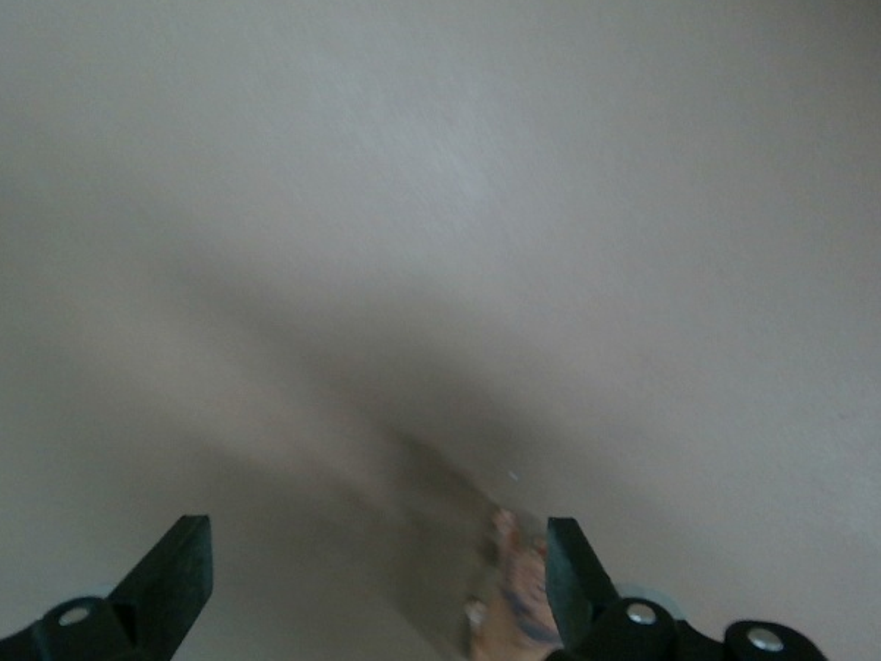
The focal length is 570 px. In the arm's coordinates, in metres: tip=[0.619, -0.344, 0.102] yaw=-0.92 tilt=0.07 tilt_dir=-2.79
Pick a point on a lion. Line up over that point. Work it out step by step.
Lion: pixel (518, 597)
Going straight down, the gripper lands at: (400, 407)
Offset right in the image: about 0.052 m
Offset up in the image: about -0.074 m
Image right, in the arm's axes = (cos(yaw), sin(yaw)) = (cos(-0.92), sin(-0.92)) = (0.606, -0.796)
Image up, in the arm's axes = (-sin(yaw), cos(yaw)) = (0.796, 0.606)
Move = offset right * image right + offset up * image up = 0.052 * (0.606, -0.796) + (-0.074) * (0.796, 0.606) = (-0.027, -0.086) m
Goal = tip + move = (0.619, -0.344) + (-0.027, -0.086) = (0.592, -0.430) m
Length of the move = sqrt((-0.027)^2 + (-0.086)^2) = 0.090 m
Lined up already (within 0.02 m)? 0.090 >= 0.02, so no
